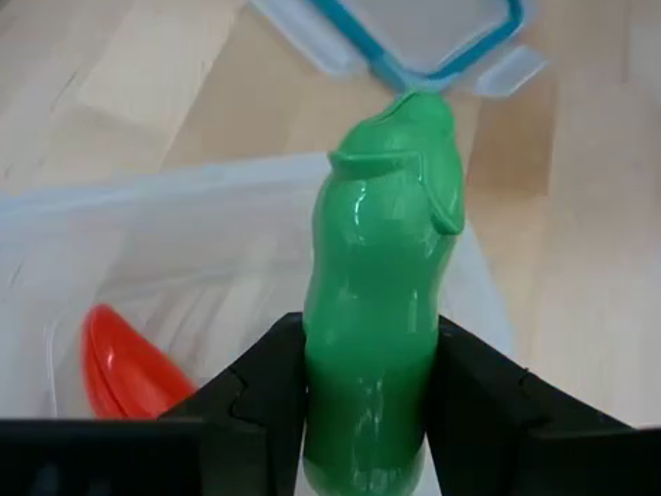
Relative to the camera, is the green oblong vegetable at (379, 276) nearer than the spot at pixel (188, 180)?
Yes
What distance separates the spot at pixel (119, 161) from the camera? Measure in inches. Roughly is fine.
8
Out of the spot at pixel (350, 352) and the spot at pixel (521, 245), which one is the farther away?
spot at pixel (521, 245)
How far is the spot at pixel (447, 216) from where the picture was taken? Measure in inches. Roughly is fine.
3
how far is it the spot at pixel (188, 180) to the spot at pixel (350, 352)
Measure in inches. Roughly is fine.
6
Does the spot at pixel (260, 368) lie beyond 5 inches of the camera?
No
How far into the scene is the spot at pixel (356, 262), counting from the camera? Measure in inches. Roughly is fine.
3
